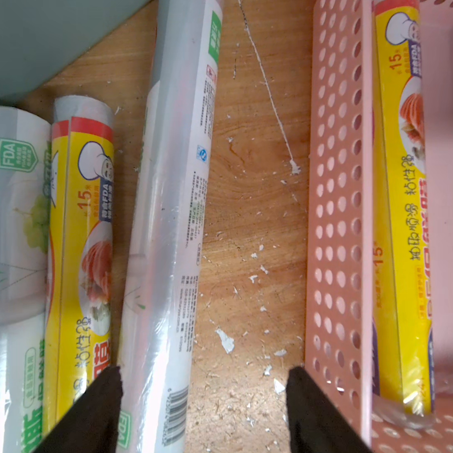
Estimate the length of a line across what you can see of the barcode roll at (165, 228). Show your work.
True size ≈ 4.5 cm
Edge pixels: (133, 226), (203, 232)
Apparent size = √((203 − 133)² + (232 − 226)²) = 70 px
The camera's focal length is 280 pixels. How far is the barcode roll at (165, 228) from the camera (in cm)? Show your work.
Distance from the camera = focal length × true size / apparent size = 280 × 4.5 / 70 = 18.0 cm
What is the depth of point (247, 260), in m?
0.22
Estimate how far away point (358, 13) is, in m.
0.17
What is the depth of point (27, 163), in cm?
17.4
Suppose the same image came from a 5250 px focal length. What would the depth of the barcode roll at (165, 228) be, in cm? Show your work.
Distance from the camera = focal length × true size / apparent size = 5250 × 4.5 / 70 = 337.5 cm
